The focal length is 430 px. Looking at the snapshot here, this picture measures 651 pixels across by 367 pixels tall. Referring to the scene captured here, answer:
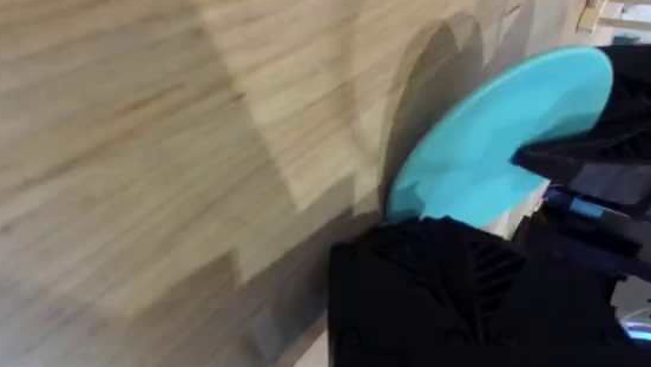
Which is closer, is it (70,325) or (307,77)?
(70,325)

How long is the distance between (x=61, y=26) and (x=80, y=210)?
30 millimetres

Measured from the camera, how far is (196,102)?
0.282 ft

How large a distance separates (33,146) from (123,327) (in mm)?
44

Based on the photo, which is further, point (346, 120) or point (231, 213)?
point (346, 120)

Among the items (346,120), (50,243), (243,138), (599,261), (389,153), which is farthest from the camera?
(599,261)

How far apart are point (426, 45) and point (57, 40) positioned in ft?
0.439

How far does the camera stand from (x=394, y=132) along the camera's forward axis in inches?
6.61

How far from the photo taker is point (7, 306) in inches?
2.69

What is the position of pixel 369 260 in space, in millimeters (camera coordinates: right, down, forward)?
(16, 28, 154)

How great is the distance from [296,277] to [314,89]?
6.4 cm

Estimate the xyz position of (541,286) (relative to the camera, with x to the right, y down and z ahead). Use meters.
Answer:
(0.075, 0.036, 0.149)

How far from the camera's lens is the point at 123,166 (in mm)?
77

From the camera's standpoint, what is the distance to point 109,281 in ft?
0.272

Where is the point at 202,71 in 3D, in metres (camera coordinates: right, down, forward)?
(-0.024, -0.022, 0.085)

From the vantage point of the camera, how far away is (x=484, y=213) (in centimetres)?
21.8

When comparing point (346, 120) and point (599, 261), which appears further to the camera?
point (599, 261)

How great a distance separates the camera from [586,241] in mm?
2150

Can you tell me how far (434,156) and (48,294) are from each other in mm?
145

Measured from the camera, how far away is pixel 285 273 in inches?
5.45

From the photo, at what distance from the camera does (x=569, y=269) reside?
15.6cm

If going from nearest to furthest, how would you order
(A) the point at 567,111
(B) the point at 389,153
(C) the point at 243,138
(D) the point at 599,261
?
(C) the point at 243,138 < (B) the point at 389,153 < (A) the point at 567,111 < (D) the point at 599,261

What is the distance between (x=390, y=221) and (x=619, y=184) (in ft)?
0.432
